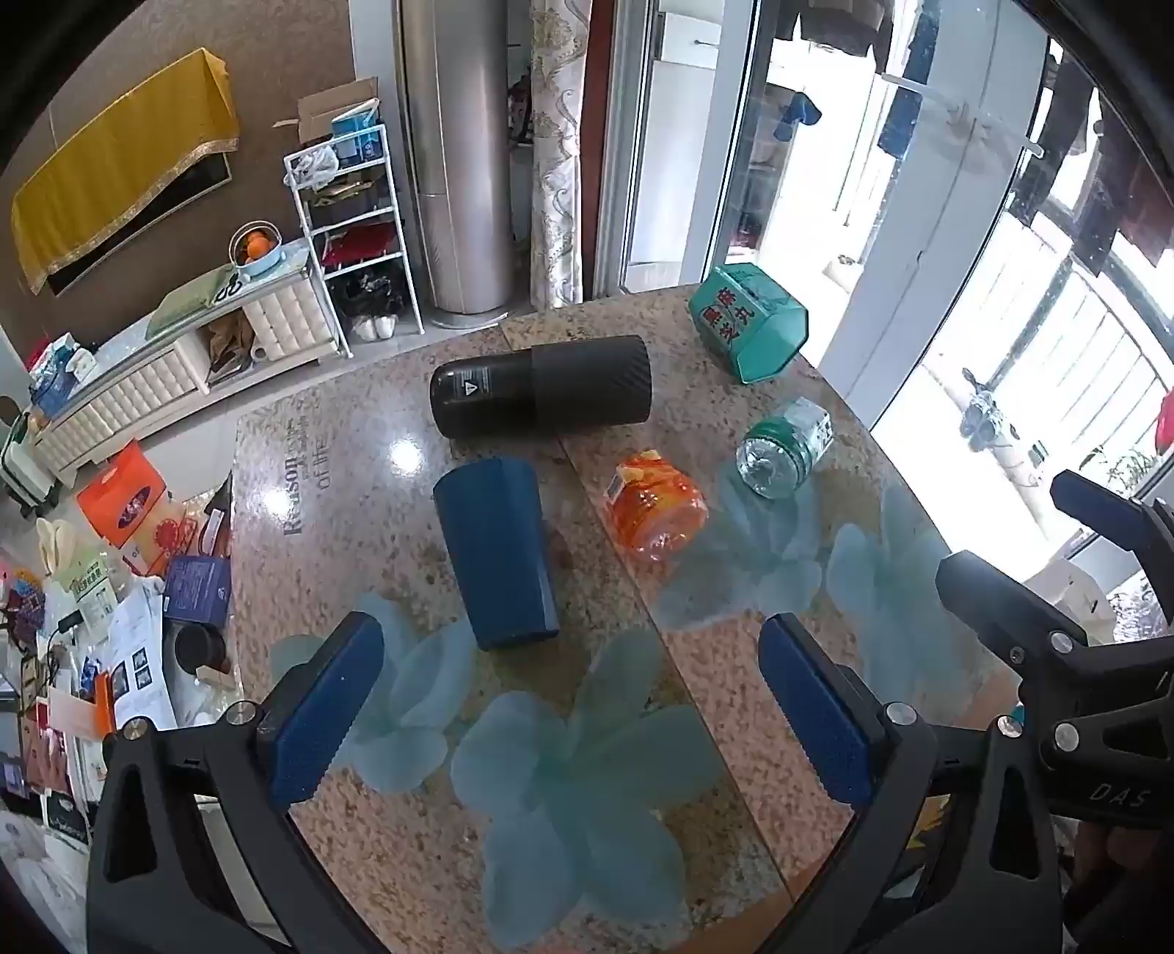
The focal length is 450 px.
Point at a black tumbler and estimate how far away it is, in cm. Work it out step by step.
Location: (569, 385)
Endpoints: (431, 402), (651, 376)
Size in the image = sqrt((651 - 431)^2 + (402 - 376)^2) = 222 px
True size: about 17.4 cm
Distance = focal length * true size / size in the image = 450 * 17.4 / 222 = 35.3 cm
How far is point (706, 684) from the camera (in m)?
0.284
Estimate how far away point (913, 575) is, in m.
0.330
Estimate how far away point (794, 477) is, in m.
0.327
